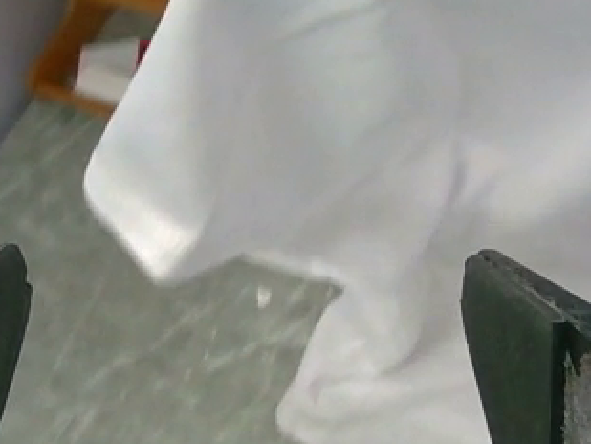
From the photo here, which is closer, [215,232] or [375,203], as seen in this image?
[215,232]

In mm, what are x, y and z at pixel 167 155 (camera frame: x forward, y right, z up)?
(213, -37, 19)

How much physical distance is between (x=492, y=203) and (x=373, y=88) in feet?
0.294

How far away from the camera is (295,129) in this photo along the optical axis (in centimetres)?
22.6

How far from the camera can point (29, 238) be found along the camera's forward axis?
67.1 cm

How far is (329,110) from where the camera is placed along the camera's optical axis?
0.224m

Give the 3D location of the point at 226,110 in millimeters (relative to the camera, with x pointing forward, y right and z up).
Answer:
(208, -19, 31)

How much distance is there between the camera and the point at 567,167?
26.9cm

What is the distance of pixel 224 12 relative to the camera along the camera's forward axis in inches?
7.27

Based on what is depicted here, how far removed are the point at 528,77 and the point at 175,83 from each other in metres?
0.116

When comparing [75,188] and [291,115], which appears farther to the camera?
[75,188]

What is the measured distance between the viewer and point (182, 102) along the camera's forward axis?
201 millimetres

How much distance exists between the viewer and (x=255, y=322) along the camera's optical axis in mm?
589

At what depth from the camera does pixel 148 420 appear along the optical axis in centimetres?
57.6

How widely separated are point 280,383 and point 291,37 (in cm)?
40.5

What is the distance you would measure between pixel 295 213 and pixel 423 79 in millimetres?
63

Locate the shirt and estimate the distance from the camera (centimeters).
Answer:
(507, 6), 20.6 centimeters

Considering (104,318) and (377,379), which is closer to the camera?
(377,379)
